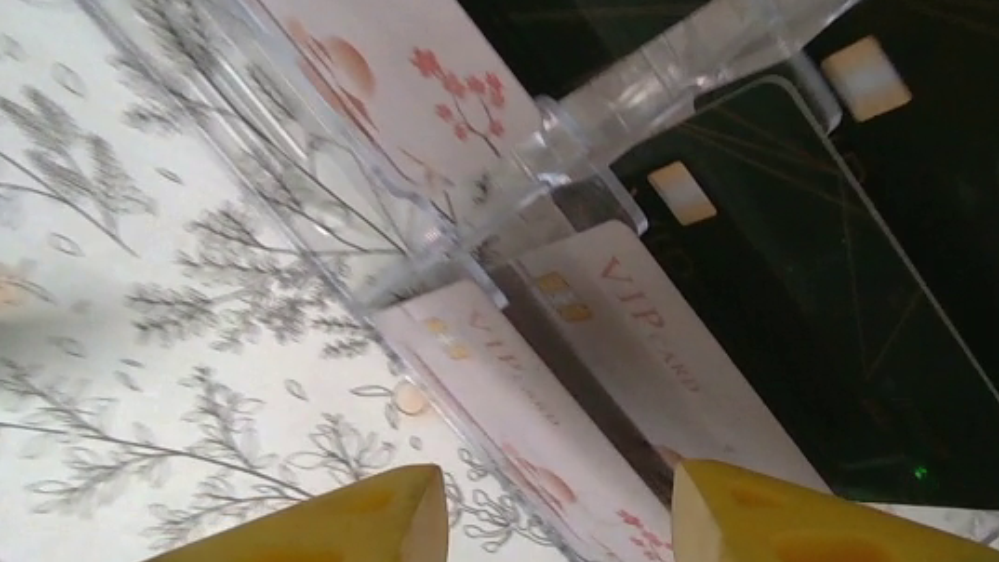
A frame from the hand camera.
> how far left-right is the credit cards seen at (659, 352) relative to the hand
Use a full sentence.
Compared with the fingertips, the credit cards seen at (659, 352) sits off to the side by 0.7 in to the right.
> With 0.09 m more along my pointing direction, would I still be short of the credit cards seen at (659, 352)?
no
